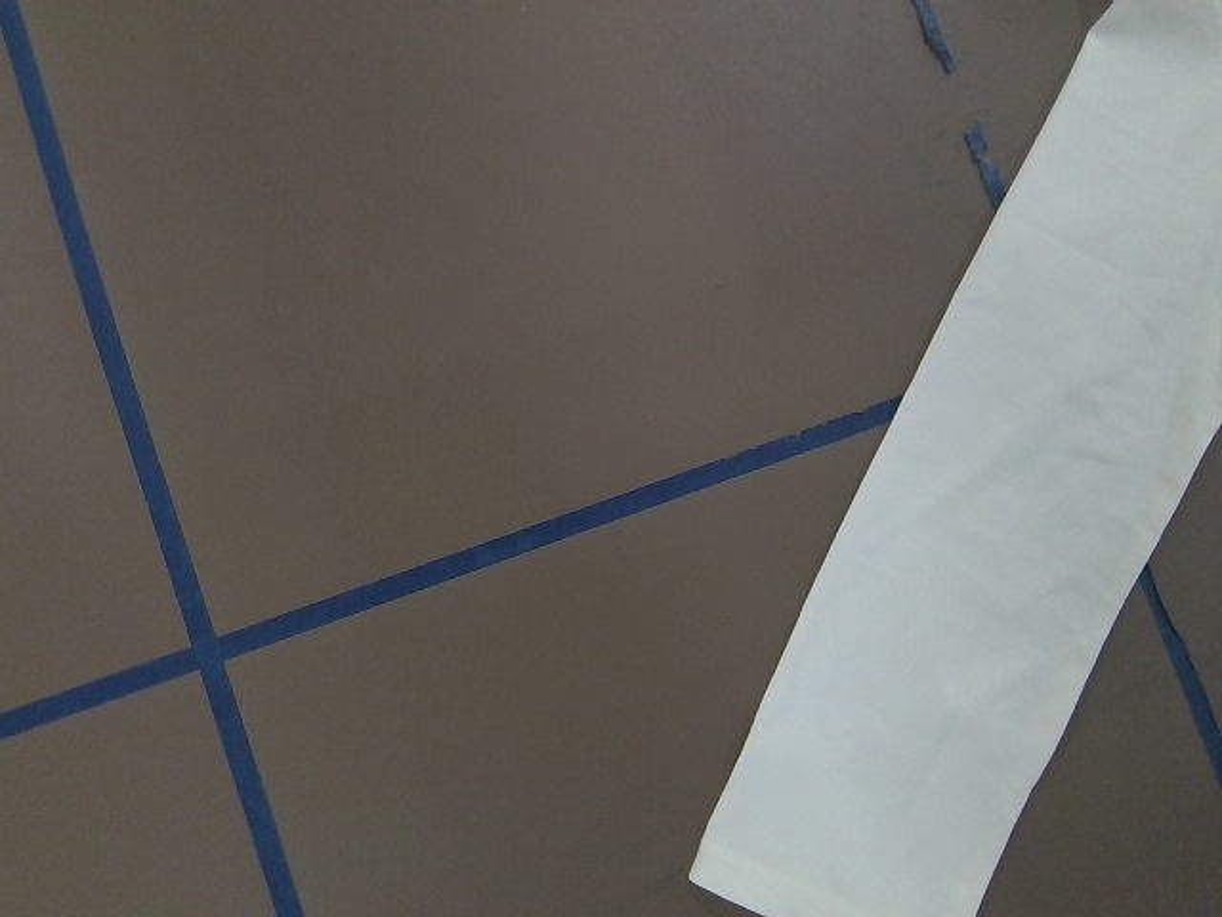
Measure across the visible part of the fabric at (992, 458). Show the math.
Real size ≈ 13.1 cm
Edges: (899, 413), (1156, 539)
Size in pixels = √((1156 − 899)² + (539 − 413)²) = 286 px
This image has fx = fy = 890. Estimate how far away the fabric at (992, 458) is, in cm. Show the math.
Depth = focal length × real size ÷ size in pixels = 890 × 13.1 ÷ 286 = 40.8 cm
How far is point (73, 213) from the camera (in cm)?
37.0
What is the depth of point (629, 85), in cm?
40.2
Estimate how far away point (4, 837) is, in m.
0.34
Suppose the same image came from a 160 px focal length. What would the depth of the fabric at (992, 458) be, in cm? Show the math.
Depth = focal length × real size ÷ size in pixels = 160 × 13.1 ÷ 286 = 7.3 cm
